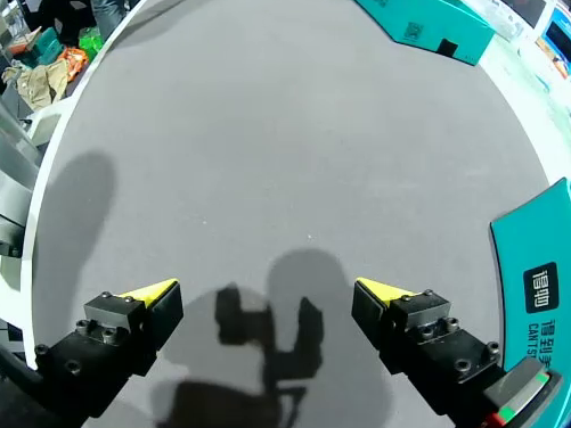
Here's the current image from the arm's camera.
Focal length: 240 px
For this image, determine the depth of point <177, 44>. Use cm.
32.3 centimetres.
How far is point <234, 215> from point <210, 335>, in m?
0.114 metres.
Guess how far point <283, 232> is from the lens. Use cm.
22.3 centimetres.
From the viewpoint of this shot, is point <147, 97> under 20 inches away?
Yes.
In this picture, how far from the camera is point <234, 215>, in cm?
22.5 centimetres.
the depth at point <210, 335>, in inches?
7.3 inches.
